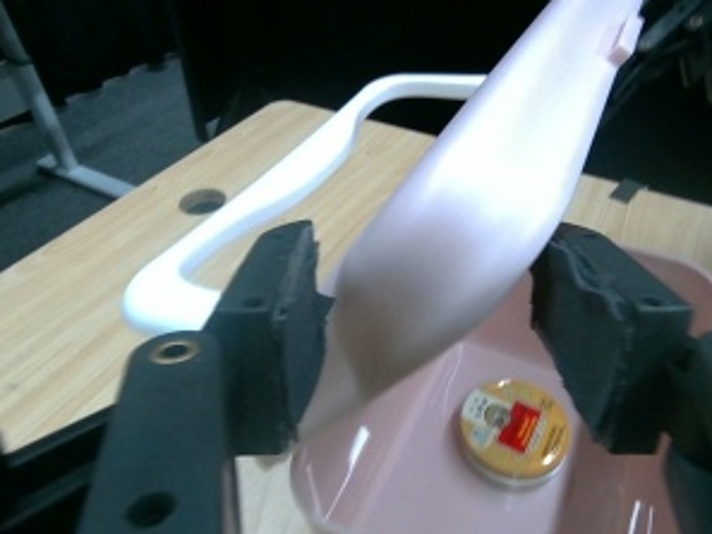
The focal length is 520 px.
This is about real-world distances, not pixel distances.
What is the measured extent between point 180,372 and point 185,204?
20.80 inches

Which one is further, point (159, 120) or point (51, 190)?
point (159, 120)

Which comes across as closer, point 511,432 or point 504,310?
point 511,432

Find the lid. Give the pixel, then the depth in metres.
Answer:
(480, 214), 0.092 metres

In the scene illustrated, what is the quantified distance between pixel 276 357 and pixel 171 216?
0.510 meters

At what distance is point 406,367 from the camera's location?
0.110 meters

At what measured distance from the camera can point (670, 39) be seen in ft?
0.808

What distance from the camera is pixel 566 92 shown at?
4.69 inches

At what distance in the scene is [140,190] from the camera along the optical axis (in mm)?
590

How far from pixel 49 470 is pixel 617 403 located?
80 mm

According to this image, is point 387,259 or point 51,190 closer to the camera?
point 387,259

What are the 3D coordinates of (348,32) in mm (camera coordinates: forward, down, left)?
(1182, -531, 14)

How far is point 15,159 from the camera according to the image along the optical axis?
76.22 inches

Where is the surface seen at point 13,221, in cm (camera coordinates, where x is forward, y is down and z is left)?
(166.3, -14.0, 105.1)

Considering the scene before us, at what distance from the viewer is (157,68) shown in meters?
2.476

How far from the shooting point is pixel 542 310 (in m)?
0.101

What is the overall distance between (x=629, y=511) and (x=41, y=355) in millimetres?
435

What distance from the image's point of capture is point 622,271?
83 millimetres
